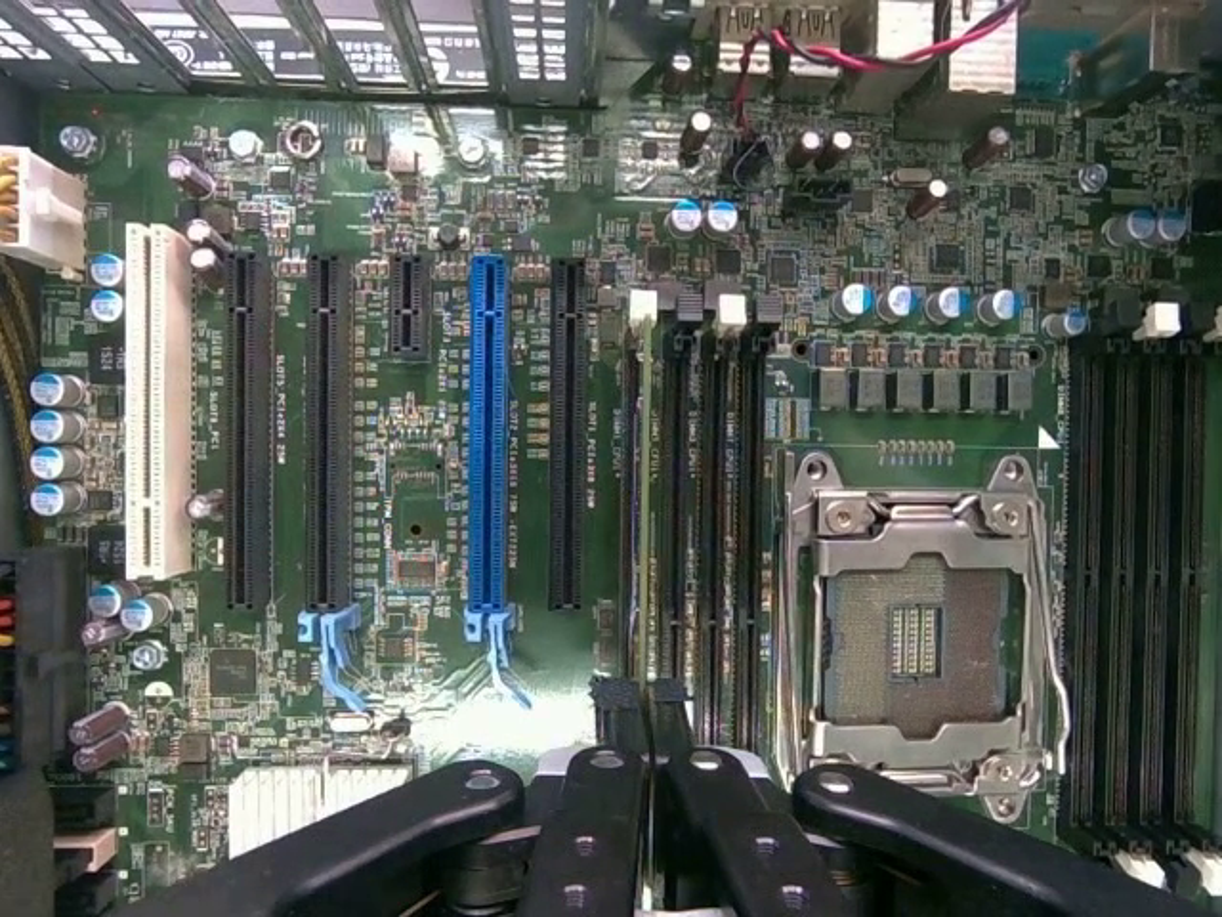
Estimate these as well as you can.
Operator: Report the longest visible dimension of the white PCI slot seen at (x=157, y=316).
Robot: 8.6cm
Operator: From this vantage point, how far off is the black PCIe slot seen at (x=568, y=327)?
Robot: 19.8cm
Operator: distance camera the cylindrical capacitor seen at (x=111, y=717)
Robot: 19.1cm
